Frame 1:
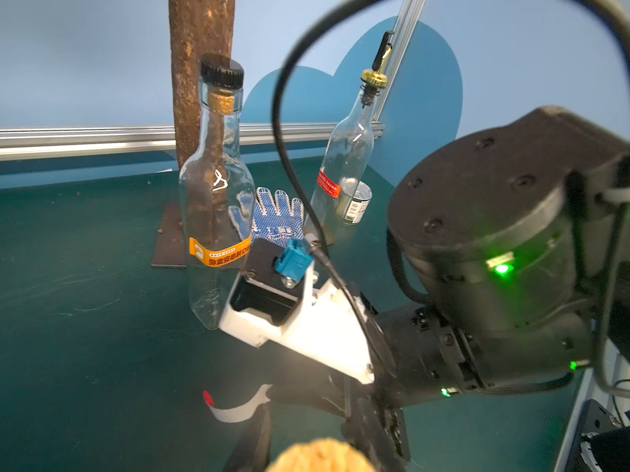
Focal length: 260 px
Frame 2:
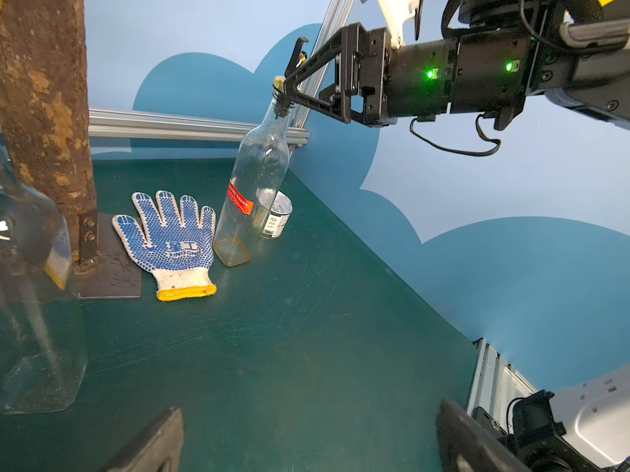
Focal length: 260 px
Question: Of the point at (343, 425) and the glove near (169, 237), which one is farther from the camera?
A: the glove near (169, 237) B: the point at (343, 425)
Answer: A: the glove near (169, 237)

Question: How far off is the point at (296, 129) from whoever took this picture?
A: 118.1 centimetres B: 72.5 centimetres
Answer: B: 72.5 centimetres

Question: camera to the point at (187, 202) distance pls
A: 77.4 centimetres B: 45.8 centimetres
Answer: B: 45.8 centimetres

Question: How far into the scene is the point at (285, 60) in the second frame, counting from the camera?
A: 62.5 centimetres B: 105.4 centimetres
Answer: A: 62.5 centimetres

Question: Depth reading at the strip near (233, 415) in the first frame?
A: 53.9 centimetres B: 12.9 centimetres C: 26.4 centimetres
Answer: C: 26.4 centimetres

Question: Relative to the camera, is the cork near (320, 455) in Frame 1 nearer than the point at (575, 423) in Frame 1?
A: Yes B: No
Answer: A: Yes

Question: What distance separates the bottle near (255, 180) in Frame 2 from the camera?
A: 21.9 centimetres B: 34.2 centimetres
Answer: B: 34.2 centimetres

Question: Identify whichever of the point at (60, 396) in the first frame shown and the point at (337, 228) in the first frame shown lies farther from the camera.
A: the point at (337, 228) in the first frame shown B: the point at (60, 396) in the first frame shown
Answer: A: the point at (337, 228) in the first frame shown

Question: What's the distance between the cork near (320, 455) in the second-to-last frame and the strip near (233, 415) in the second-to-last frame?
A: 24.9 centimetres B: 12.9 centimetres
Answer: A: 24.9 centimetres

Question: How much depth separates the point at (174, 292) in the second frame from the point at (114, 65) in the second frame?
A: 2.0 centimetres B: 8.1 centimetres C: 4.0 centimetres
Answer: B: 8.1 centimetres

